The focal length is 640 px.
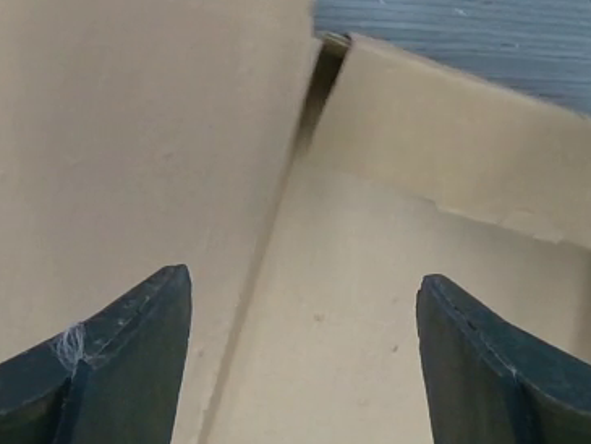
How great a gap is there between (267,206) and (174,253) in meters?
0.04

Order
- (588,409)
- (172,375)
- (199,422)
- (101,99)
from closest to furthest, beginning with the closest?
(588,409) < (172,375) < (101,99) < (199,422)

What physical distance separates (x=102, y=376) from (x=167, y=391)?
0.136ft

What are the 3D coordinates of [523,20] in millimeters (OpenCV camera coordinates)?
(101, -89, 274)

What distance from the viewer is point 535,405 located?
7.3 centimetres

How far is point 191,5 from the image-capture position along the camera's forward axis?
0.851ft

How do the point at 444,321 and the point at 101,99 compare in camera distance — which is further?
the point at 101,99

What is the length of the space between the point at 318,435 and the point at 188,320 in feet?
0.56

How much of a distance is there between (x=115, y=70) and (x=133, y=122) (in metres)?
0.02

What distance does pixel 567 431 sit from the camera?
6.3 centimetres

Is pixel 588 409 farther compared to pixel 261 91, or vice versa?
pixel 261 91

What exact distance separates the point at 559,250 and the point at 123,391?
0.25 metres

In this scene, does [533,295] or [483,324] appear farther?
[533,295]

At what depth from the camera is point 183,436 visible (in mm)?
292

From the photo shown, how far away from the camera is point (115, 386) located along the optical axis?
9.5cm

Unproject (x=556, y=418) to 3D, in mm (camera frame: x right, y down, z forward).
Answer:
(28, 21, 67)

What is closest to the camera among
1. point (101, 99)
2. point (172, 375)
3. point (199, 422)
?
point (172, 375)

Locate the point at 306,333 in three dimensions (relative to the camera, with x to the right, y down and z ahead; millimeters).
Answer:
(5, 50, 290)

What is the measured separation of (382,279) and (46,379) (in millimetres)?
218

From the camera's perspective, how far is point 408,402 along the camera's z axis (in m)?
0.30

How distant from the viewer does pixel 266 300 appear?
0.29 meters

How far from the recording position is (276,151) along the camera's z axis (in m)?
0.27

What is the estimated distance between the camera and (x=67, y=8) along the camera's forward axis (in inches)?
9.93
